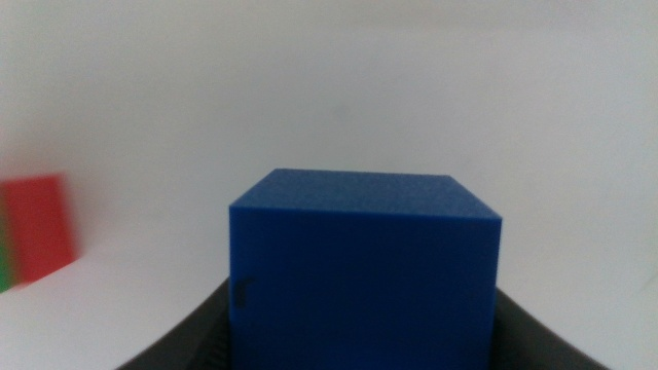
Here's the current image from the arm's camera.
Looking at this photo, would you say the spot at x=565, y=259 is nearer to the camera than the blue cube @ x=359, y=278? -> No.
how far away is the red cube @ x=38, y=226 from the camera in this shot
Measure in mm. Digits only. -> 233
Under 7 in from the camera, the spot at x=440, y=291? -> Yes.
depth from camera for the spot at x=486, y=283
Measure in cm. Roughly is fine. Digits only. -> 9
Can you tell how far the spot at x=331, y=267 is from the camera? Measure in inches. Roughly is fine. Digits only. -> 4
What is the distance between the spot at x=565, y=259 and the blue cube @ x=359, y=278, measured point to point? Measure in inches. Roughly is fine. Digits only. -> 8
